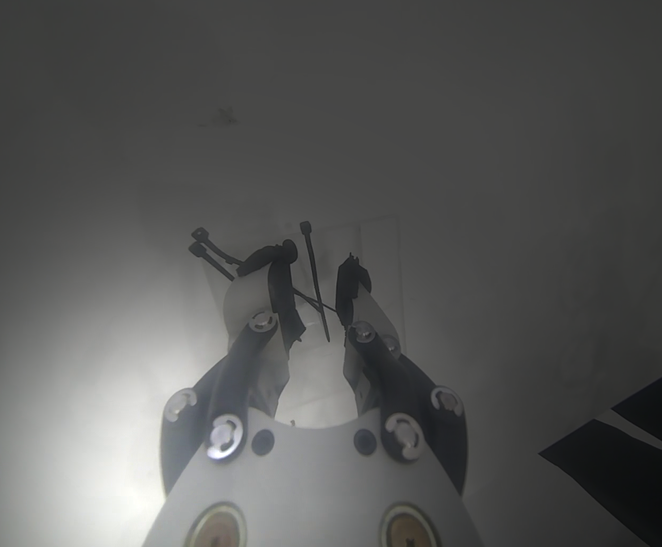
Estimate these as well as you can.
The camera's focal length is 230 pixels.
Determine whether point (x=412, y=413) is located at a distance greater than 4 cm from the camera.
Yep
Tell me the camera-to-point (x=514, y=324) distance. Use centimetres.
23
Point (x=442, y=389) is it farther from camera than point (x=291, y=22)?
Nope
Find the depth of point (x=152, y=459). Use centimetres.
16
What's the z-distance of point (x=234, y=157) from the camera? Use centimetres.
13
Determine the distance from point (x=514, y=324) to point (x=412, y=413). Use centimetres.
22
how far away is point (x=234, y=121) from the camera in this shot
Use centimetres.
12
